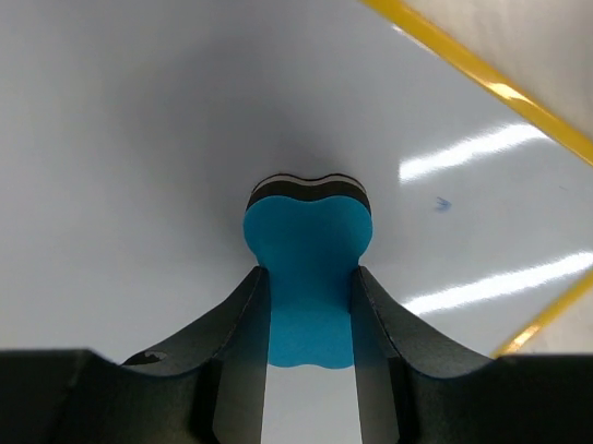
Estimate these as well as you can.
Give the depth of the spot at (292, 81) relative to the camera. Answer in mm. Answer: around 128 mm
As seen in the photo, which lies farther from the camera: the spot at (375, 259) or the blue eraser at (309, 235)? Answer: the spot at (375, 259)
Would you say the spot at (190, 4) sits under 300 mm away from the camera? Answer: yes
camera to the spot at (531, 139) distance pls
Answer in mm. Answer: around 130 mm
